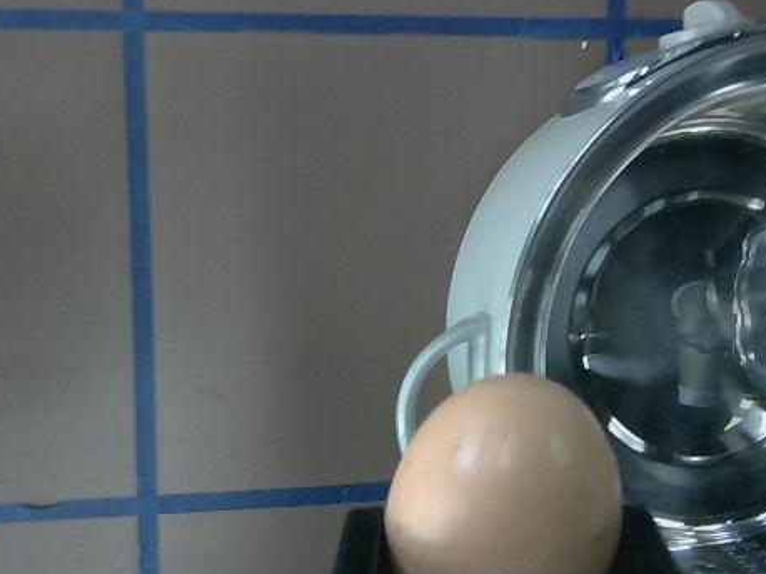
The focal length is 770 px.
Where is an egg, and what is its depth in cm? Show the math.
Pixel: (503, 519)
Edges: (384, 523), (619, 523)
Size in pixels = 619 - 384 = 235 px
Actual size ≈ 4.3 cm
Distance from the camera = focal length * actual size / size in pixels = 770 * 4.3 / 235 = 14.1 cm
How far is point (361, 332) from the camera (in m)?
0.404
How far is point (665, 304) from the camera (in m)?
0.377
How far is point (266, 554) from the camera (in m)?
0.408
